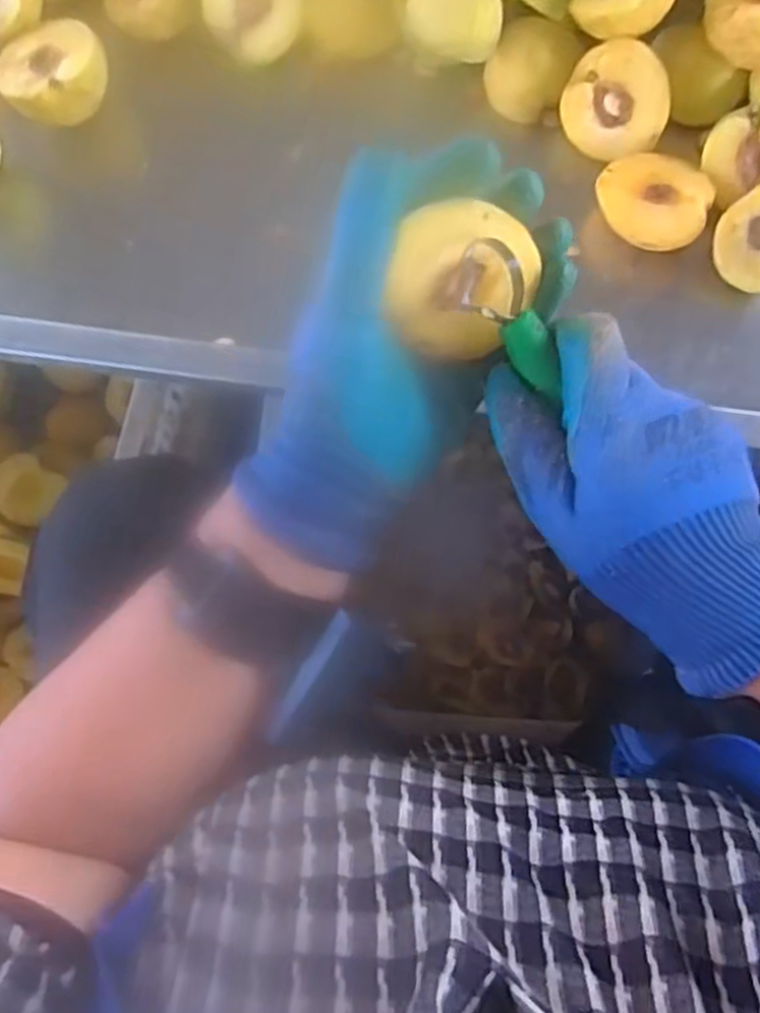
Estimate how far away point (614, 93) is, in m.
0.51
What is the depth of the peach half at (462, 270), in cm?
33.4
